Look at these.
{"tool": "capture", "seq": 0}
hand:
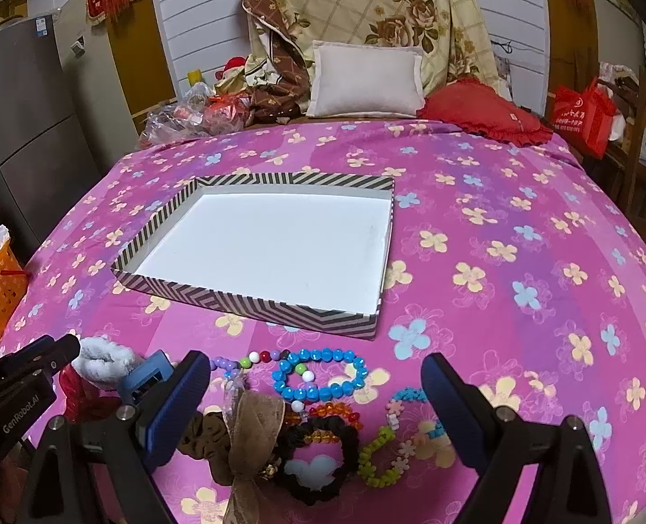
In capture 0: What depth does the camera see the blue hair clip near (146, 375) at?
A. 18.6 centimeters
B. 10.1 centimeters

A

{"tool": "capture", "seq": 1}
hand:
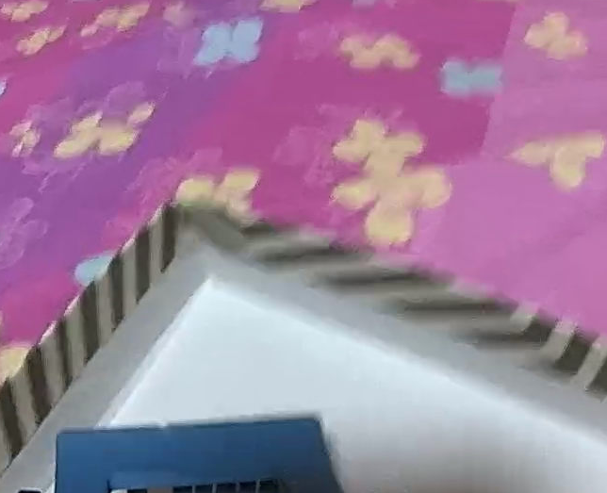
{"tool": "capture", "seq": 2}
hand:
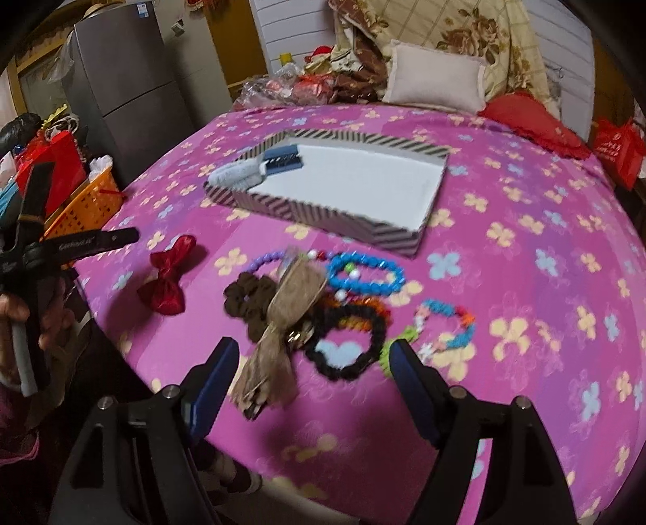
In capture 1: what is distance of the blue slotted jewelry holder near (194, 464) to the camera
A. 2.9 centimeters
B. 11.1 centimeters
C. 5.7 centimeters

B

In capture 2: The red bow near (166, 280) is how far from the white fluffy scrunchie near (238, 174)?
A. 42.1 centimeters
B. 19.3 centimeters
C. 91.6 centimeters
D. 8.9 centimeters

B

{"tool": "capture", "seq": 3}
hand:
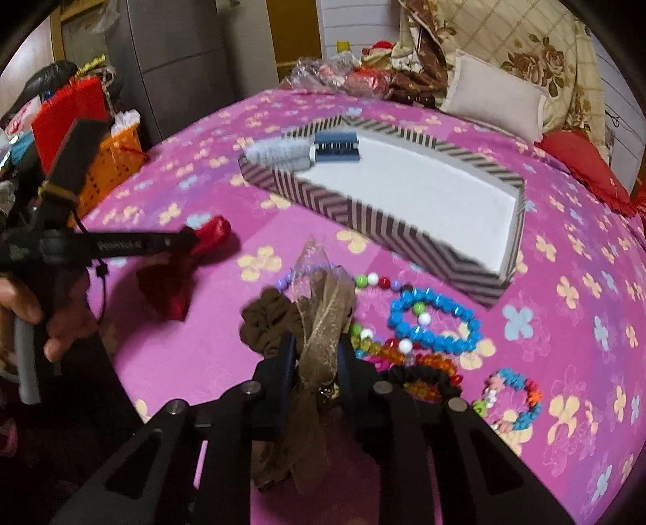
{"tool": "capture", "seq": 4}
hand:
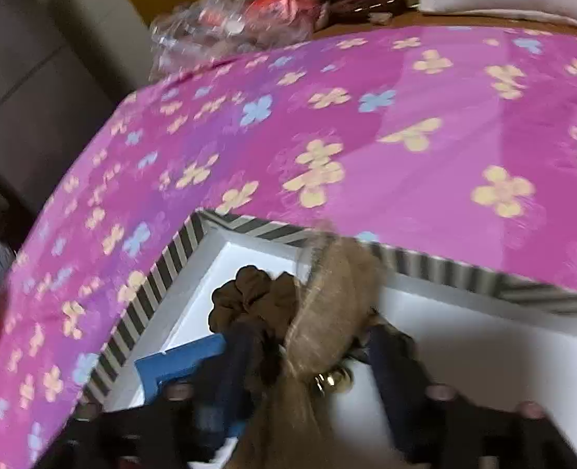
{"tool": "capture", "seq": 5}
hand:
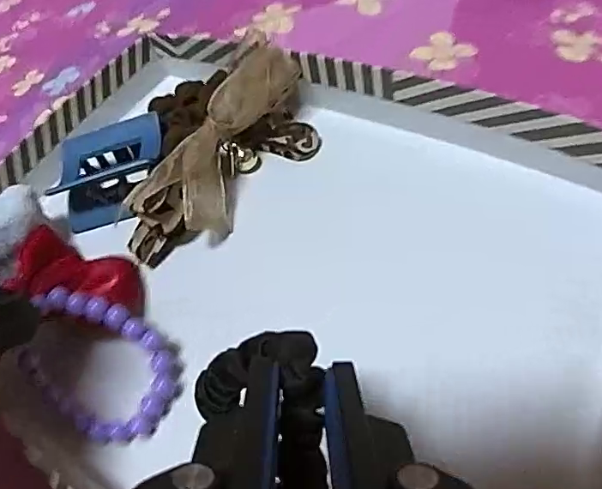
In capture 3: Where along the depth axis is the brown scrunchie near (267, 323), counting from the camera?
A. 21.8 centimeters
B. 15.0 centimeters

B

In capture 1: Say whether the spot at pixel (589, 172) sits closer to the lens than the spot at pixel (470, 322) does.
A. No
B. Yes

A

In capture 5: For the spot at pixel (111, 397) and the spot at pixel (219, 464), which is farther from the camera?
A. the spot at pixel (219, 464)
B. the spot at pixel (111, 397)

B

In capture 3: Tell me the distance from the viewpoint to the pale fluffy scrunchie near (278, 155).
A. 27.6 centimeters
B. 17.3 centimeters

A

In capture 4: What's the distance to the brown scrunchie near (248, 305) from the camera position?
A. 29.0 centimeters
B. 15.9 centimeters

B

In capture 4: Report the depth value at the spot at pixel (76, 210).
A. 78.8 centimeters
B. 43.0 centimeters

B

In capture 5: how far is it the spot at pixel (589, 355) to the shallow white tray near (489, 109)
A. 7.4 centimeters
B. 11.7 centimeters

B

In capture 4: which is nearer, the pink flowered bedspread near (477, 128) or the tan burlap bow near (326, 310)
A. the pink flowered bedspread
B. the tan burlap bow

B

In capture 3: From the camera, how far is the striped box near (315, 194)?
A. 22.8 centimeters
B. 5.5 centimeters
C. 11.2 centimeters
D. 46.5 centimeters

A

